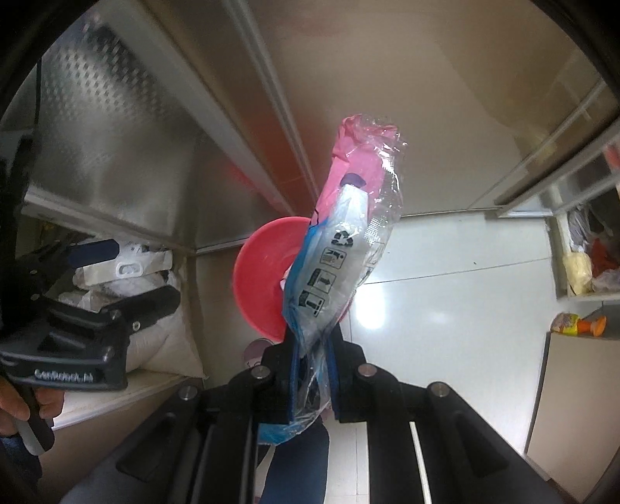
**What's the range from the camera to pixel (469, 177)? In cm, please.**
31 cm.

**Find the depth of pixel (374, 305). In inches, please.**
22 in.

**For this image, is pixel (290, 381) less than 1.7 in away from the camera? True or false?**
False.

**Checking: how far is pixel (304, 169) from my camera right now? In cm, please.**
27 cm.

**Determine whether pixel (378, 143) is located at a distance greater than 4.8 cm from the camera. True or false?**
True.

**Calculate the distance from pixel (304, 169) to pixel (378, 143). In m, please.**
0.17 m.

